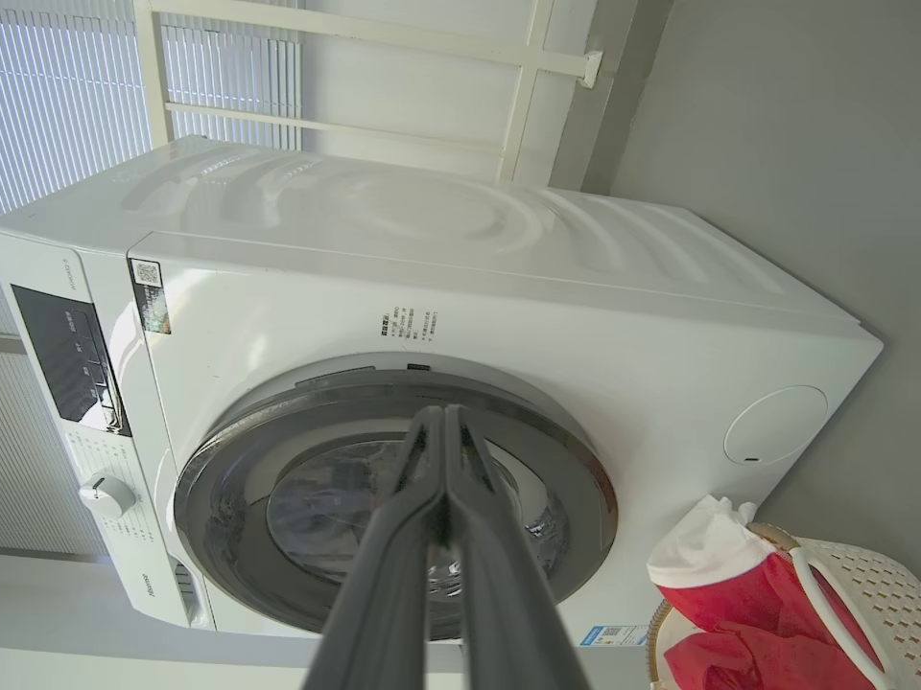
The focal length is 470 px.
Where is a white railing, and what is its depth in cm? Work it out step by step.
Pixel: (526, 56)
Opposite edges: (144, 90), (531, 90)
Size in the image = 531 - 144 = 387 px
Physical size ≈ 74.2 cm
Depth = focal length × physical size / size in the image = 470 × 74.2 / 387 = 90.1 cm
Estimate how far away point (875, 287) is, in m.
0.422
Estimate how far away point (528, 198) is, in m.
0.618
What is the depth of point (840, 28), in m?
0.472
